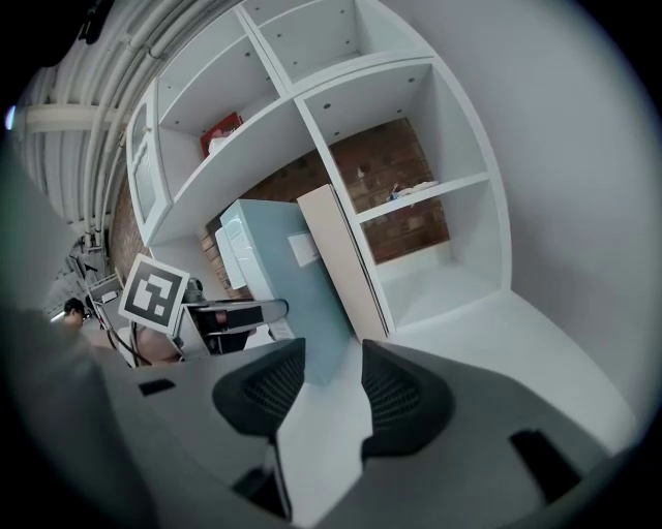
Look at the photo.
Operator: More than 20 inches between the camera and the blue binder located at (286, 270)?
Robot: Nope
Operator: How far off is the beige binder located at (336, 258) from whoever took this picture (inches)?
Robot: 10.3 inches
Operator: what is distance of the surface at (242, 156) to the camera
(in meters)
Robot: 0.302 meters
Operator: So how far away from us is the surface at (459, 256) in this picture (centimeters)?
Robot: 39.9 centimeters
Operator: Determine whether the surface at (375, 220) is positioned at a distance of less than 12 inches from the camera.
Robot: Nope
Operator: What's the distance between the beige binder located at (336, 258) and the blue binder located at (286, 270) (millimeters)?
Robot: 86 millimeters
